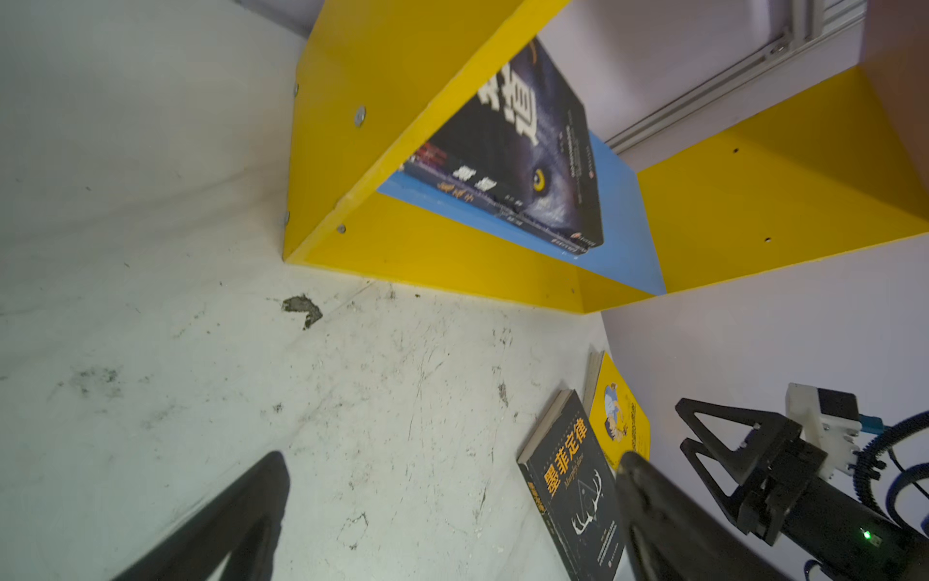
Prompt: Hey, can you tell whether the blue board at (624, 261) is left or right of the gripper in this picture?
A. right B. left
Response: A. right

Prompt: left or right: gripper position relative to the book at (562, 463) in the image?
A. left B. right
Response: A. left

Prompt: Given the book at (562, 463), is the blue board at (624, 261) down or up from it in the picture?
A. down B. up
Response: B. up

